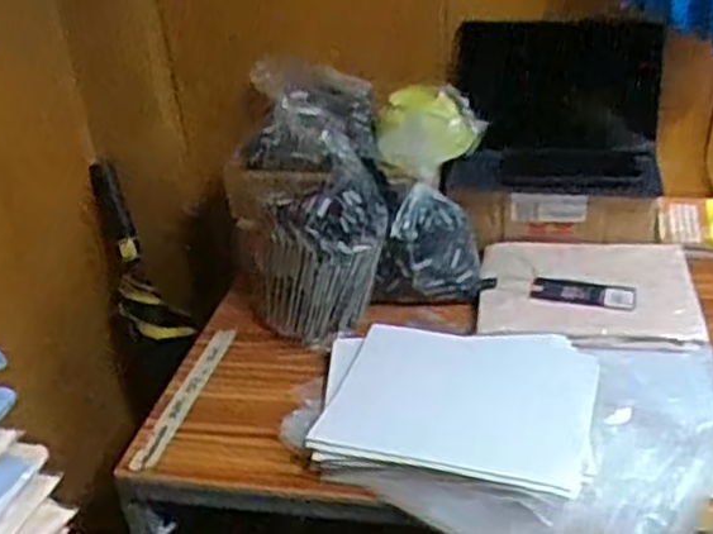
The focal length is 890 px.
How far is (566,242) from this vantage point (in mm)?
1156

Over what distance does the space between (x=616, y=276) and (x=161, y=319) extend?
2.109 feet

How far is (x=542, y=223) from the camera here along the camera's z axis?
1.153m

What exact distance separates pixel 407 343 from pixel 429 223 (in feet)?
0.474

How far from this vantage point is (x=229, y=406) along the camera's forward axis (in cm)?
94.9

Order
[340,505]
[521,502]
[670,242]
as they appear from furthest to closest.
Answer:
[670,242] → [340,505] → [521,502]

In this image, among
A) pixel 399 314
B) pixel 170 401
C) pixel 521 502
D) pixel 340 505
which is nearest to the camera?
pixel 521 502

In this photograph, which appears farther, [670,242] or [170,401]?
[670,242]

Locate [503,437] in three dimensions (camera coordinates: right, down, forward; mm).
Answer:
(164, 191, 991)

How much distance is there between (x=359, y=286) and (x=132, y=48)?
1.519 feet

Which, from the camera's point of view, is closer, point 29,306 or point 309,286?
point 309,286

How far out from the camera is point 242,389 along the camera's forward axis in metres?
0.976

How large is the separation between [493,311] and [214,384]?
0.331 meters

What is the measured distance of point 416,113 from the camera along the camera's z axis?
3.640 feet

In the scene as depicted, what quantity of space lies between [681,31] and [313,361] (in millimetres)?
592

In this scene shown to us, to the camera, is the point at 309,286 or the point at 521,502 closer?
the point at 521,502

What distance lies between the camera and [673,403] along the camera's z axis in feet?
2.863

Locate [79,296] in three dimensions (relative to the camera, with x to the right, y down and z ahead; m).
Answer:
(-0.370, 0.040, 1.210)

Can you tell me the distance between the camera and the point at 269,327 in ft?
3.394

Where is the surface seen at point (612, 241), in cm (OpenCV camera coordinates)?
(33.9, -3.4, 116.6)

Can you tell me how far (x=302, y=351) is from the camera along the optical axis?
101.6 centimetres

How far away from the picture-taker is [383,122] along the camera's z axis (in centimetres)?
110.2

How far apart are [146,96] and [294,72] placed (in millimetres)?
218
